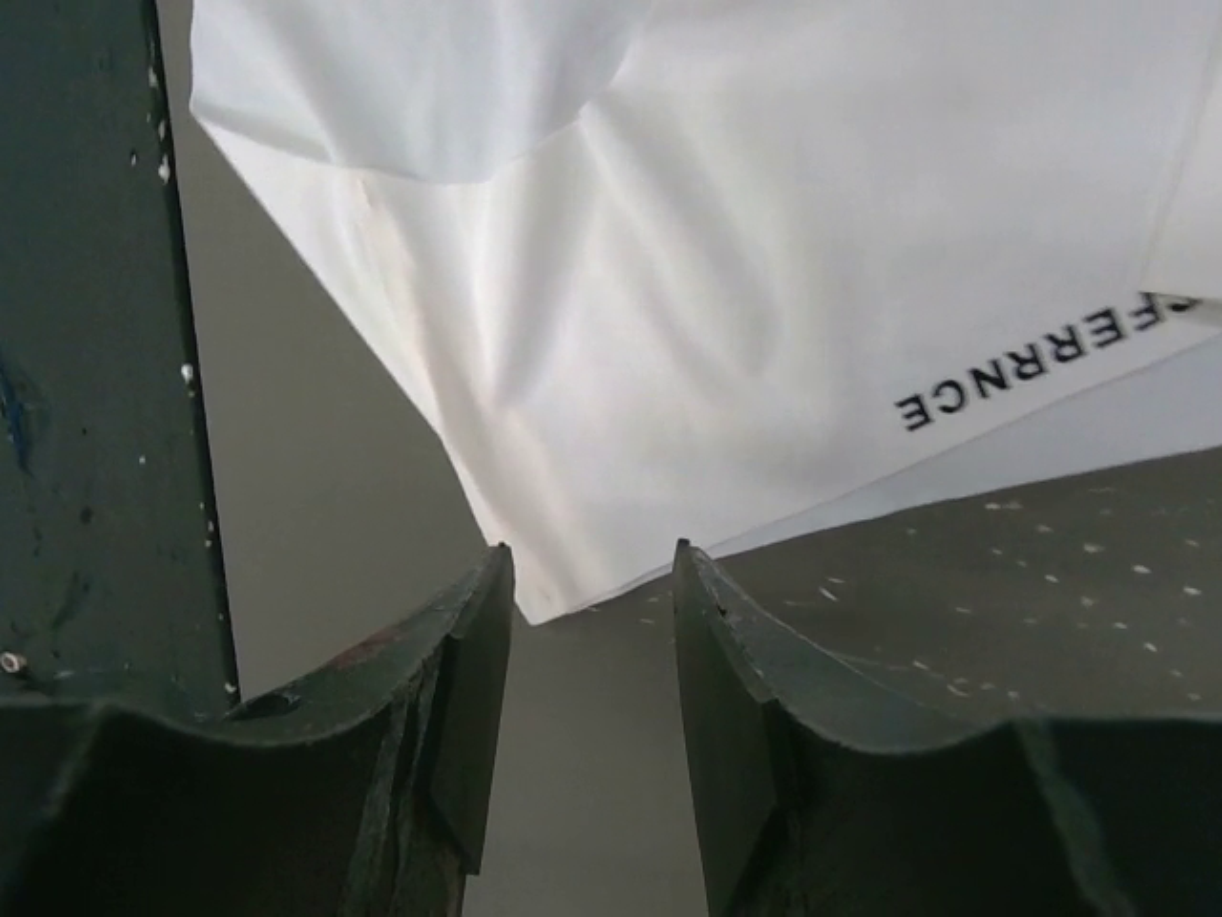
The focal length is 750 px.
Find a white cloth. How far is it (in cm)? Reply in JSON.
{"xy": [701, 268], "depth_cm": 17.3}
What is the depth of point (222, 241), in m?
0.20
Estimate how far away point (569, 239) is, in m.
0.18
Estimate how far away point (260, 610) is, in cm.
22.8
